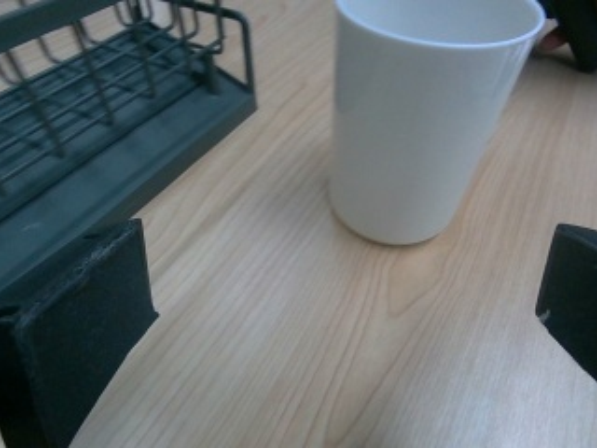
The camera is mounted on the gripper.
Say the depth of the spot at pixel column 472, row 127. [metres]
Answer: Around 0.144 m.
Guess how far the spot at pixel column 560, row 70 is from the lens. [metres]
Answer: 0.315 m, roughly.
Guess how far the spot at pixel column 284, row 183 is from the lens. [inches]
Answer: The camera is 9.0 in from the spot at pixel column 284, row 183.
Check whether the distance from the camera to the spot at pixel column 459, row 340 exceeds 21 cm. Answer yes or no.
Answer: no
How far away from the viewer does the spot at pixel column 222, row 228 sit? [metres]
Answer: About 0.206 m.
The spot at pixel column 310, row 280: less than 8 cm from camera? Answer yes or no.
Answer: no
